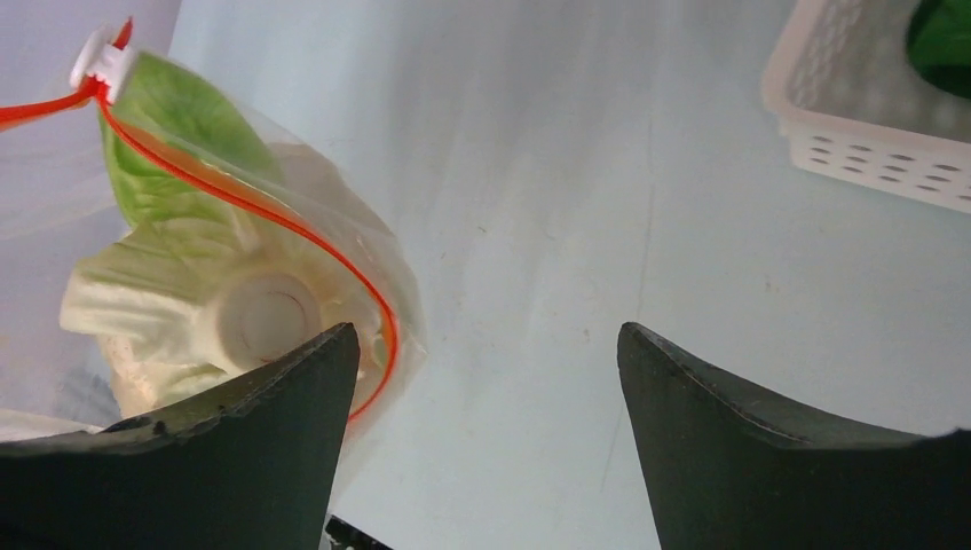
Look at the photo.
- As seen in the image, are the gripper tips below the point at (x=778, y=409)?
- No.
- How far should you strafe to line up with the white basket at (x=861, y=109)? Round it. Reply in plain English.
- The TCP must translate sideways to align with the white basket, by 20cm to the right.
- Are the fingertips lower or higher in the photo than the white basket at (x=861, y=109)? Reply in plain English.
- The fingertips are lower in the photo.
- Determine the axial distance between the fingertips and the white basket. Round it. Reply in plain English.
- The fingertips would come level with the white basket after a forward move of 15cm.
